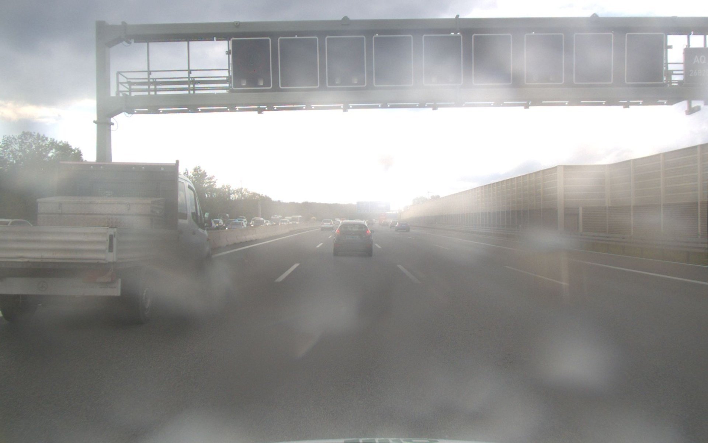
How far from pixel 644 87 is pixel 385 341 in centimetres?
1906

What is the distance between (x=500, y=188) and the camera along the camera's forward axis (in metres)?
62.9

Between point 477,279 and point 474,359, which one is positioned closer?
point 474,359

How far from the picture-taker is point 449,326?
341 inches

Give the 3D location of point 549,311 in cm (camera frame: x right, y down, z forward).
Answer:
(324, 152, 1014)

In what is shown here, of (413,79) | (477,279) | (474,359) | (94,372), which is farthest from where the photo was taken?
(413,79)

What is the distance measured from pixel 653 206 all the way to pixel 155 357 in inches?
1508

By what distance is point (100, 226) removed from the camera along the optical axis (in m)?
7.39

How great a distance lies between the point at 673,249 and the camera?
31.3m

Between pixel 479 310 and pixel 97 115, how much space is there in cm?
1725

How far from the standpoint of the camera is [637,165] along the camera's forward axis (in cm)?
4074

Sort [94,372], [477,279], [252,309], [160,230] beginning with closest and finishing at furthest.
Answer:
[94,372] < [160,230] < [252,309] < [477,279]

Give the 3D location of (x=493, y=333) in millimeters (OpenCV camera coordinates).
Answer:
(1823, 1495, 8118)

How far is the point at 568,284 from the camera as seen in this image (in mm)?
14653

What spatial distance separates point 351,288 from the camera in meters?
13.1

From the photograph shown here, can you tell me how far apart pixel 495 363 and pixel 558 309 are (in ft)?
14.6

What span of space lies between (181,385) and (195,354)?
1.24 meters

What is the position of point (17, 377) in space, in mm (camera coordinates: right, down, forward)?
(-3267, 1450, 5684)

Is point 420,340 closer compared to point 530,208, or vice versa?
point 420,340

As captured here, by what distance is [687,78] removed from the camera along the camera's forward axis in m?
22.6

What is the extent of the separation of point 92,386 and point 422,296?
24.2ft

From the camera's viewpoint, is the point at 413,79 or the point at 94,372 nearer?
the point at 94,372

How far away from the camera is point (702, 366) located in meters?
6.38
